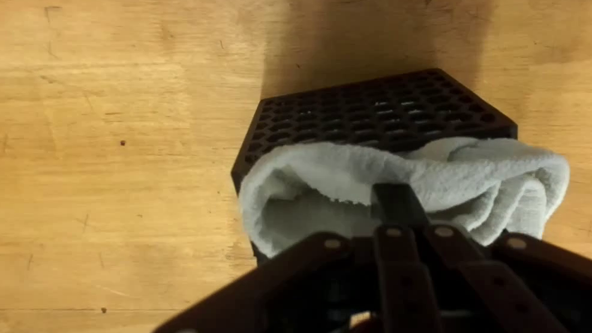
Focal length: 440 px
> Which is farther out, the white towel @ <438, 184> or point <25, 146>?
Point <25, 146>.
> Judging by depth only, is point <101, 87> nearer to the viewer than point <456, 239>?
No.
> Relative to the camera, is point <503, 132> nearer than point <86, 151>?
Yes.
> How far are the white towel @ <438, 184> and point <86, 151> from each other?
~29.3 centimeters.
> What's the camera depth reading for point <564, 24>?
~30.2 centimeters.
> What's the z-distance of point <438, 86> from the camera?
~27.3 centimeters.
